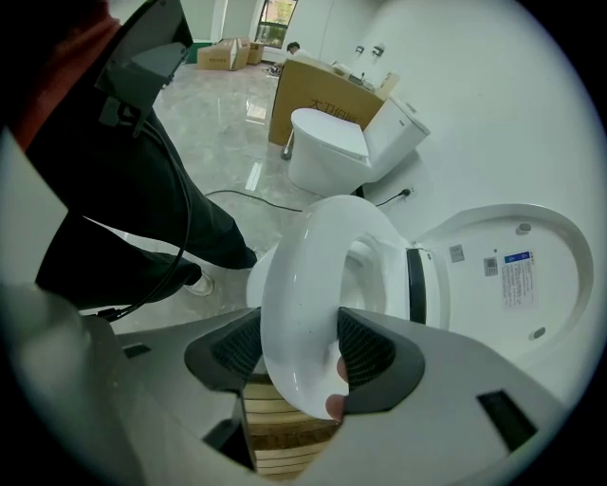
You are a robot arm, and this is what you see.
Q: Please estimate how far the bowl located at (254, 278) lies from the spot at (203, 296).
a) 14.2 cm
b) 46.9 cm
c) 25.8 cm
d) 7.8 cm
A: b
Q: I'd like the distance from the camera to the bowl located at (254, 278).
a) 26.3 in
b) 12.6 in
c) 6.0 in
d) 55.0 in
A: b
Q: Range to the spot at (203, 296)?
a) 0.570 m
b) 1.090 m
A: a
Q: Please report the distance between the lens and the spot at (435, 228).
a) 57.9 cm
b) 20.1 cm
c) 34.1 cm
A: c
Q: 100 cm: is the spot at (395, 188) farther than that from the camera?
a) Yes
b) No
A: b
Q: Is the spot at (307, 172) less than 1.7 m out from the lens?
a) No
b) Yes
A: b
